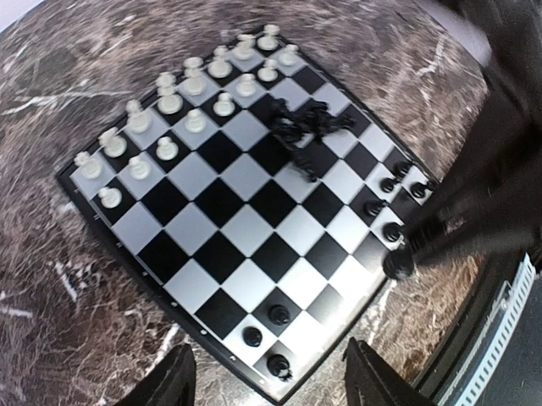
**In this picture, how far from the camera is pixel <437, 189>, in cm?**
11.1 cm

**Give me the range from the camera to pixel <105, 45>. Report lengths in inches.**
10.8 in

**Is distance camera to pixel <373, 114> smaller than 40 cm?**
Yes

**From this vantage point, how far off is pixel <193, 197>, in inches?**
9.2 in

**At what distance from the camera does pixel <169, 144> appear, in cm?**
22.5 cm

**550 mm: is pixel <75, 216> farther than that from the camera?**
No

